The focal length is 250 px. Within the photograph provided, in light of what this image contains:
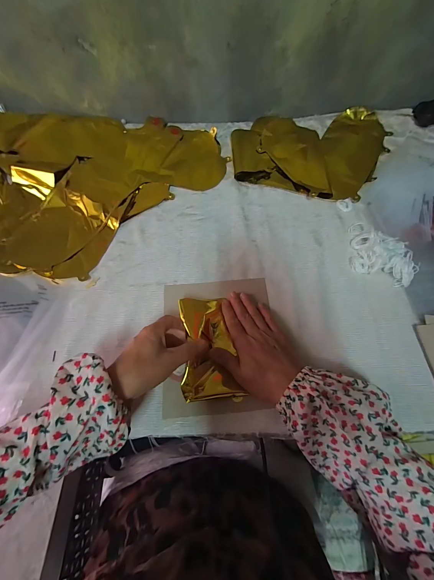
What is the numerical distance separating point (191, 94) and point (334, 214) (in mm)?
372

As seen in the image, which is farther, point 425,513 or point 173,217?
point 173,217

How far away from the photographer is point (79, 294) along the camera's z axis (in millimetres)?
388

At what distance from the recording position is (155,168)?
49.0cm

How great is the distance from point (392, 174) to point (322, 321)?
319 mm

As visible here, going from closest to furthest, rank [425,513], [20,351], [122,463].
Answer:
[425,513] → [20,351] → [122,463]

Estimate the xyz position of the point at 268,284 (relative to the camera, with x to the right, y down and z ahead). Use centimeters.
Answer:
(8.5, -0.9, 40.0)

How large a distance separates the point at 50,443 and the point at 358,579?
0.567 meters

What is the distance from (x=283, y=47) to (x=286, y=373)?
1.786 ft

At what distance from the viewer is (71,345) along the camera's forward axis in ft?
1.155

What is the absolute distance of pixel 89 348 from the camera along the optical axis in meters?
0.351

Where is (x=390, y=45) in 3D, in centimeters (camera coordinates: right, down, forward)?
(30.2, -42.3, 42.5)

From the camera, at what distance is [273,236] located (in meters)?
0.436

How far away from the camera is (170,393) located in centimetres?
32.4

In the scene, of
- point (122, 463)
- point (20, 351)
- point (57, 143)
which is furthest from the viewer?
point (57, 143)

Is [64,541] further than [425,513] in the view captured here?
Yes

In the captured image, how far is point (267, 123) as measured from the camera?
1.709 feet

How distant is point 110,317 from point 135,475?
0.288 m

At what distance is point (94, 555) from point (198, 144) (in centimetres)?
71.2

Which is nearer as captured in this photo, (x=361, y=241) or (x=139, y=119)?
(x=361, y=241)

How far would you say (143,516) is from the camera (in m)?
0.349

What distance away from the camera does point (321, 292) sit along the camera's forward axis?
1.275 feet

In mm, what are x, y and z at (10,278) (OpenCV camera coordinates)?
(-330, -18, 392)
